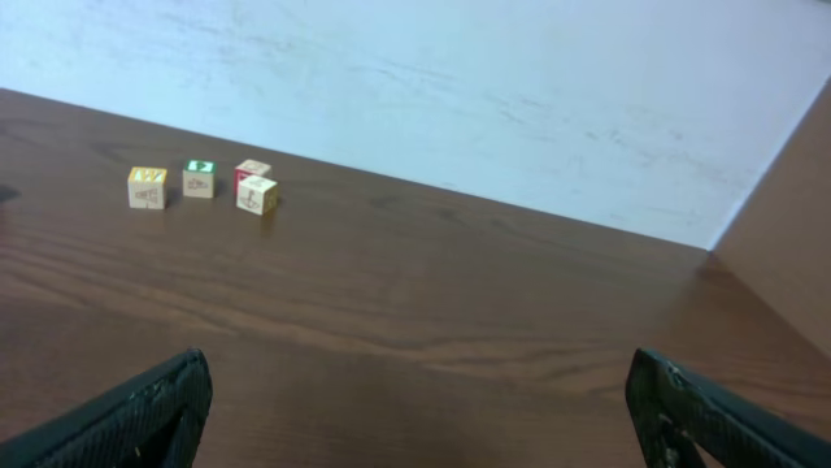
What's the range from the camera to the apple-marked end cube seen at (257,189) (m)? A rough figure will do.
0.44 m

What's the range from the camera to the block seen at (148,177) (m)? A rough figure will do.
0.40 m

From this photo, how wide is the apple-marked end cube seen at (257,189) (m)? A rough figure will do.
0.04 m

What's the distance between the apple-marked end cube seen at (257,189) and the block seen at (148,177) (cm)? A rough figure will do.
10 cm

